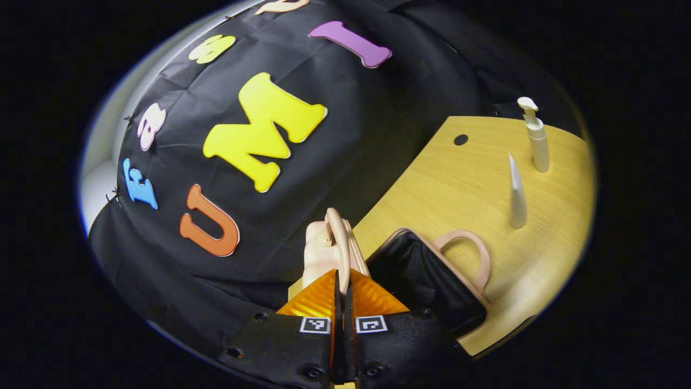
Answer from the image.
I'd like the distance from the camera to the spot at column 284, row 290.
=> Approx. 684 mm
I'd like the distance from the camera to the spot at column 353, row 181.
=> Approx. 556 mm
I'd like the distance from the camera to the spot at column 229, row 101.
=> Approx. 376 mm
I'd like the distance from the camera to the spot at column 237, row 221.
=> Approx. 528 mm
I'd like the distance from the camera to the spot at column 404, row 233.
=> Approx. 351 mm
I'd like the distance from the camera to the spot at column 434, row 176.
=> Approx. 460 mm
